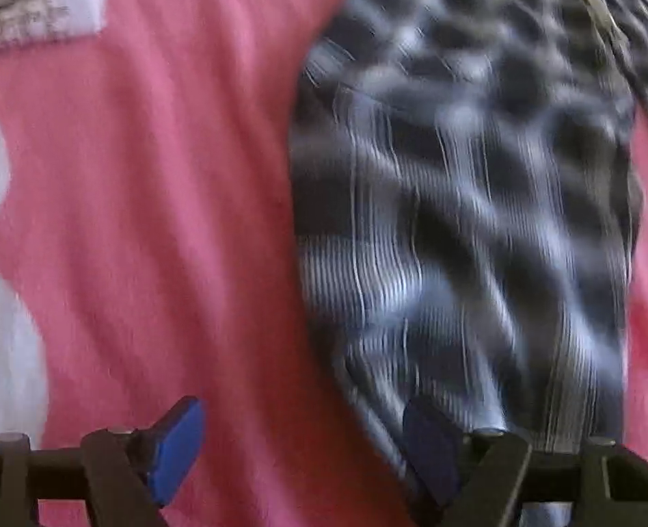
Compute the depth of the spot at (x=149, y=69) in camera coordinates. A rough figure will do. Estimated at 23 centimeters.
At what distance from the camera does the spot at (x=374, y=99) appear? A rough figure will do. It's about 25 centimeters away.
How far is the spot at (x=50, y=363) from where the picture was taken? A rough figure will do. Estimated at 17 centimeters.
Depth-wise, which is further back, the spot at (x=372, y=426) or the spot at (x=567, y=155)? That's the spot at (x=567, y=155).
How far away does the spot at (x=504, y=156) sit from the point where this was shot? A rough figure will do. Looks like 27 centimeters.
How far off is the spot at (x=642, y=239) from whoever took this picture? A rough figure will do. 29 centimeters.
